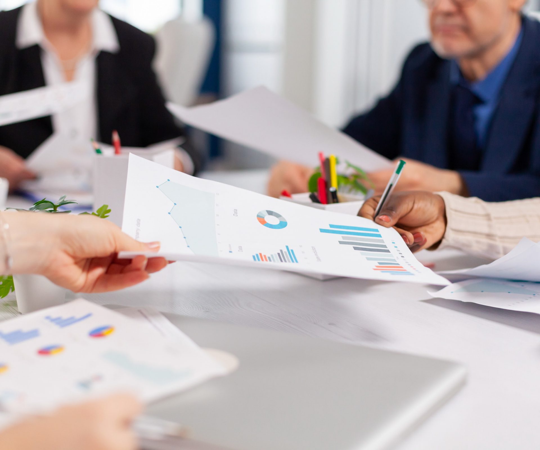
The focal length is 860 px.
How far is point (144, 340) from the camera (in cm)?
73.5
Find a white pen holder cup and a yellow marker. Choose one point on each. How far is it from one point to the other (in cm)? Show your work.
White pen holder cup: at (118, 178), depth ≈ 106.7 cm
Yellow marker: at (333, 171), depth ≈ 105.0 cm
Gap in the image plane ≈ 26.5 cm
Depth gap = 106.7 − 105.0 = 1.7 cm
Straight-line distance = √(gap in the image plane² + depth gap²) = √(26.5² + 1.7²) = 26.6 cm
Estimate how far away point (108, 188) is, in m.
1.08
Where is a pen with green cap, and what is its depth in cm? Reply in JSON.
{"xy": [390, 186], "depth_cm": 97.3}
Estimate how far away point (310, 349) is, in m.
0.77
